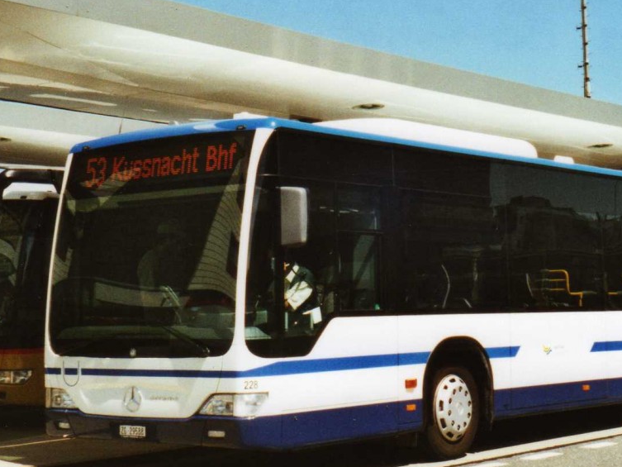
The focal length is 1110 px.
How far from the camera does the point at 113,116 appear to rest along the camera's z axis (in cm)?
1998

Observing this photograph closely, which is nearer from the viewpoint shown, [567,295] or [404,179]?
[404,179]

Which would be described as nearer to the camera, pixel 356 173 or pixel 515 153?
pixel 356 173

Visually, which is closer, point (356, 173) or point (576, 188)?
point (356, 173)

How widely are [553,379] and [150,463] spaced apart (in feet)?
14.4

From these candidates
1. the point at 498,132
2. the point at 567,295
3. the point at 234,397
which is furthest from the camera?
the point at 498,132

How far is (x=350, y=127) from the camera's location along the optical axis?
1027 centimetres

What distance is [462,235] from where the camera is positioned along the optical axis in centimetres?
1100

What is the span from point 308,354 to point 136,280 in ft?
5.03

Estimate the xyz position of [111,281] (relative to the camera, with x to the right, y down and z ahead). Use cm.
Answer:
(-167, 40, 941)

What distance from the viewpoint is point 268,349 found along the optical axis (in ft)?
28.8

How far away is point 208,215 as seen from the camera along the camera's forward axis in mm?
8974

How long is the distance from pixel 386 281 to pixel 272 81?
636cm

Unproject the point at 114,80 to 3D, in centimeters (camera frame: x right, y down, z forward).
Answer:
(-278, -217, 1582)

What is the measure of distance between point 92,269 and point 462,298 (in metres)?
3.61

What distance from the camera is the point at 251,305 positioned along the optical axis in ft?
28.5

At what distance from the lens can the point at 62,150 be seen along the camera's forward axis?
21.2 meters

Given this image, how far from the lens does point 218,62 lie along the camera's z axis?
47.7 ft

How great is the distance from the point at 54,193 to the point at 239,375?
19.9 feet

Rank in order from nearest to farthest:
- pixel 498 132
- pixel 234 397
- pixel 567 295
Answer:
pixel 234 397 → pixel 567 295 → pixel 498 132

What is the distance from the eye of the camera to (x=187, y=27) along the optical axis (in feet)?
43.3

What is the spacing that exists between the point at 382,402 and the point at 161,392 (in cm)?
200

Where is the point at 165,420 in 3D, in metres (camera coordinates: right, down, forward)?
(-1.16, 1.49, 8.98)
